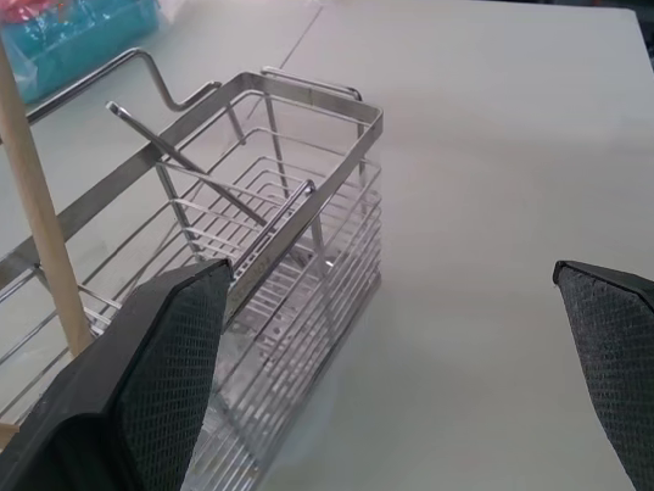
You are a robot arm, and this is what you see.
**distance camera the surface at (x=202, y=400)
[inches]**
3.4in

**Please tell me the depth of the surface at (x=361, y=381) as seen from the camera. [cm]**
27.9cm

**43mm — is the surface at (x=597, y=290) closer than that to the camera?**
nope

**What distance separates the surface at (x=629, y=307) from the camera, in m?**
0.074m

